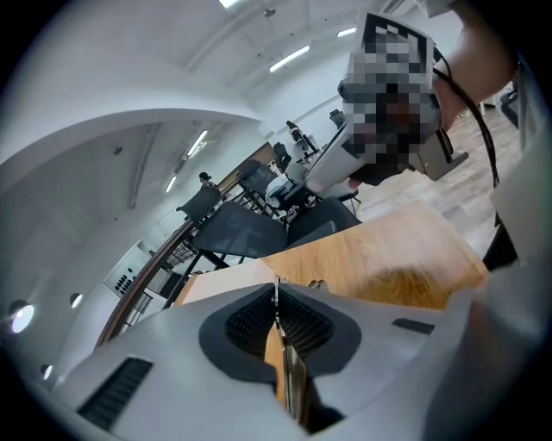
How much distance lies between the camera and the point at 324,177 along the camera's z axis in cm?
12.5

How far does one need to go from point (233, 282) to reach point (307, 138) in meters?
4.753

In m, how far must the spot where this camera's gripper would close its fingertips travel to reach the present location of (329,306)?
0.051

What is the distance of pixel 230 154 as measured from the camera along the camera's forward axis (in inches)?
196.56

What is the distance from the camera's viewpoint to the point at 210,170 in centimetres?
539.7

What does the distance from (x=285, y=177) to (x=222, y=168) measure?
16.649 feet

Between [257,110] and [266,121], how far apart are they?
0.497 meters

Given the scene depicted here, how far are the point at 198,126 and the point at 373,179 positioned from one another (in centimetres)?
534.7

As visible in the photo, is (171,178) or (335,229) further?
(171,178)

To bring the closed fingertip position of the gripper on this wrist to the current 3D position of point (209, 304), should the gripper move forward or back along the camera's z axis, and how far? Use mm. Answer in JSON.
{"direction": "back", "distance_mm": 44}

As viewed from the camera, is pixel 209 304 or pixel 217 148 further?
pixel 217 148

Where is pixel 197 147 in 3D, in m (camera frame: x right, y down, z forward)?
(-2.823, -2.677, 4.039)

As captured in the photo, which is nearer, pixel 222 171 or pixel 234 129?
pixel 234 129

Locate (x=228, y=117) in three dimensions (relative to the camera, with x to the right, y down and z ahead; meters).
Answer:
(-0.957, -2.162, 2.240)

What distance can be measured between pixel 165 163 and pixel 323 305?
596.4 centimetres

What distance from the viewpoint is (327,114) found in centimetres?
358.0

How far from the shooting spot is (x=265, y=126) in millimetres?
4142

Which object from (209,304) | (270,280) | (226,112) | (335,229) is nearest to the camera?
(209,304)

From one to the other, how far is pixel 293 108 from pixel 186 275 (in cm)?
529.2

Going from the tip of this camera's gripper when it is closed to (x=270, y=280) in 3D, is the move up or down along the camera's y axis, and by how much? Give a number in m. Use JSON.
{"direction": "down", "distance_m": 0.082}

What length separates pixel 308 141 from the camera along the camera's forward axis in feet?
12.887

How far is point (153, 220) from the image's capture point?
4276 mm

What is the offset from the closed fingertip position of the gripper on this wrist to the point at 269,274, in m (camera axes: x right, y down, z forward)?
(-0.020, 0.071, 0.174)

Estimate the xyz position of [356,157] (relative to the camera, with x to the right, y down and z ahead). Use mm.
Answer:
(70, -54, 94)

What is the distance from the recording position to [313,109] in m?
3.583

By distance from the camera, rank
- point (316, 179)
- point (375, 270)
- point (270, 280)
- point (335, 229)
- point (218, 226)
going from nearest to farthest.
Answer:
point (316, 179) < point (375, 270) < point (270, 280) < point (335, 229) < point (218, 226)

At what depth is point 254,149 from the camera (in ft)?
15.696
